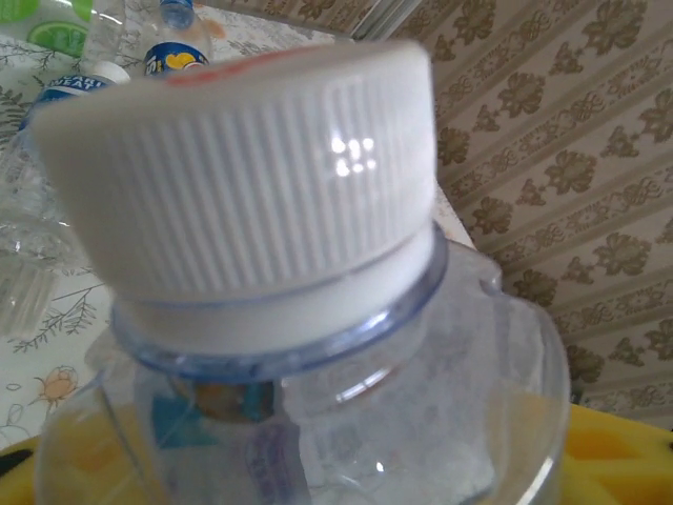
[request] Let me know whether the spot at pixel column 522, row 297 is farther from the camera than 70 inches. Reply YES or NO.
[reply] NO.
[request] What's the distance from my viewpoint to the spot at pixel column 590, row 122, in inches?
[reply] Looks like 22.5 inches.
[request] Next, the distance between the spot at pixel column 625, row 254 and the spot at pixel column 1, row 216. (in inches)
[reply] Approximately 27.7 inches.
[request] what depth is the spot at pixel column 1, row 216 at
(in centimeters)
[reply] It's 25.9 centimeters away.
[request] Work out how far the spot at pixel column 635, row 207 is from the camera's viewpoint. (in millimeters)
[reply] I'd estimate 560 millimeters.
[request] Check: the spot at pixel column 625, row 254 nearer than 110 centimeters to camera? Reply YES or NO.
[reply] YES.
